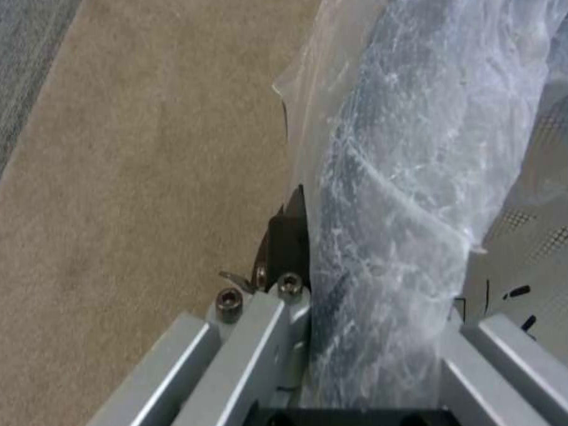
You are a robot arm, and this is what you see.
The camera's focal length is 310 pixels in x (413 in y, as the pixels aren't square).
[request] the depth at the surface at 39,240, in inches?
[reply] Approximately 15.4 inches
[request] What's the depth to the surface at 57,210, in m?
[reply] Approximately 0.403 metres
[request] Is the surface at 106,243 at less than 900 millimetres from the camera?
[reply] Yes
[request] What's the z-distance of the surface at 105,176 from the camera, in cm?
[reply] Approximately 42.1 centimetres
